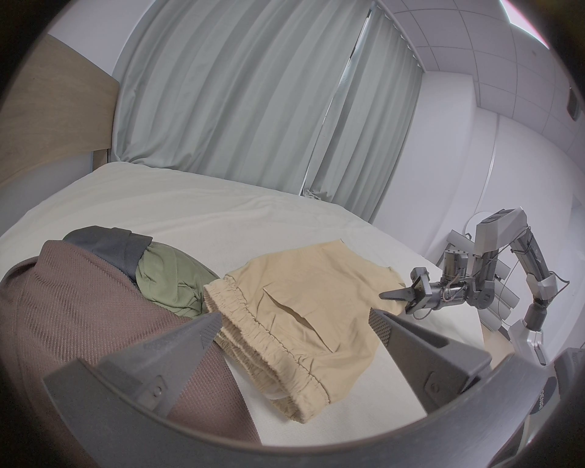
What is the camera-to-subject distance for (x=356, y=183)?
1.706m

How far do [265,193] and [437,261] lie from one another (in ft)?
8.500

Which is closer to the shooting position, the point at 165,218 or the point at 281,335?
the point at 281,335

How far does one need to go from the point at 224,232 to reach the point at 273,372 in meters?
0.320

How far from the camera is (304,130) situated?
1.098 metres

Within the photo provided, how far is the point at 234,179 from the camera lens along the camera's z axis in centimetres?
106.3

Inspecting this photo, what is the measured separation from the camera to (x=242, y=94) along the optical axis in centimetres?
76.4

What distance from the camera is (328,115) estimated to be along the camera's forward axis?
1111mm

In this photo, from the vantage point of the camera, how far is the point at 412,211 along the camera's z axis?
1715mm

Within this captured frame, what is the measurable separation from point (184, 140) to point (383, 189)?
222.5 centimetres

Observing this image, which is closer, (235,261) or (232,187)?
(235,261)

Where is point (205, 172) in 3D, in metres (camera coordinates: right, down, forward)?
(-0.575, -0.406, 0.927)

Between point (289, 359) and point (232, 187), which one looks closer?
point (289, 359)

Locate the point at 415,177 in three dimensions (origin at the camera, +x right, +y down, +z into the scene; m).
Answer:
(1.587, -0.738, 1.654)

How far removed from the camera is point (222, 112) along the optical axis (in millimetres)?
808

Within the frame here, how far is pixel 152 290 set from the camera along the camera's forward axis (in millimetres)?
135

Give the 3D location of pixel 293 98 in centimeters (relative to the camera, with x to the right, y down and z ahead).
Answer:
(0.7, -97.4, 92.1)

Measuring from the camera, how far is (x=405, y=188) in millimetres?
1756

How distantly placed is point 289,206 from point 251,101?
2.479ft

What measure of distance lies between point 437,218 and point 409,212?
367 mm

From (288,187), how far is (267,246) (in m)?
1.030

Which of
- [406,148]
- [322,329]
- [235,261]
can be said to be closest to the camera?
[322,329]

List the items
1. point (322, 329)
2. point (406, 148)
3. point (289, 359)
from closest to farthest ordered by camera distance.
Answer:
1. point (289, 359)
2. point (322, 329)
3. point (406, 148)
